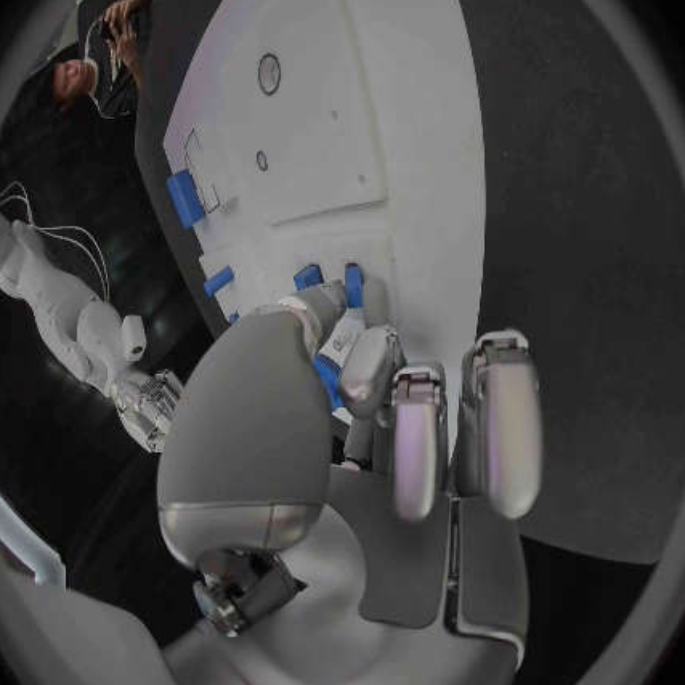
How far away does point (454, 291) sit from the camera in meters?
0.112

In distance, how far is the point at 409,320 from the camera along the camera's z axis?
14.1 cm

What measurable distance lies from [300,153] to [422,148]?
73 mm

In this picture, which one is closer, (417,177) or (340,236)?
(417,177)

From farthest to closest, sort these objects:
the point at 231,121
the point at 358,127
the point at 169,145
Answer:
the point at 169,145
the point at 231,121
the point at 358,127

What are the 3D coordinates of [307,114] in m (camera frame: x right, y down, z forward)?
(-0.019, -0.103, 0.096)

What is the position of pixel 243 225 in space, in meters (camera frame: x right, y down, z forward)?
(-0.102, -0.097, 0.199)

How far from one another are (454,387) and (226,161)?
247mm

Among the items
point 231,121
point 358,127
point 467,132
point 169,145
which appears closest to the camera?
point 467,132

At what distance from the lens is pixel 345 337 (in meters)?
0.180

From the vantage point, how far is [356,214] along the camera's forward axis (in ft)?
0.400

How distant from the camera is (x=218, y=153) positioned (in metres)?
0.151

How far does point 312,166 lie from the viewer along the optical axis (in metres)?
0.114

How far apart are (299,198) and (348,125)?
5.5 cm

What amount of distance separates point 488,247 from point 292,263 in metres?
0.141

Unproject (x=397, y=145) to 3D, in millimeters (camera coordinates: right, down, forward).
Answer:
(27, -76, 87)

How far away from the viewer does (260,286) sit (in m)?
0.239

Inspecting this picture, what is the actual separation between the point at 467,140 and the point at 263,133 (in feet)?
0.417

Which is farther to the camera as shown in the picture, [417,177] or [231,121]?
[231,121]

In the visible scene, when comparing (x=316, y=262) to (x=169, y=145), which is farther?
(x=169, y=145)

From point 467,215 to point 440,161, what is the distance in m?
0.024

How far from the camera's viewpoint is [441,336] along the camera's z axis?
132mm

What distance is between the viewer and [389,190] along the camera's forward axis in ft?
0.337
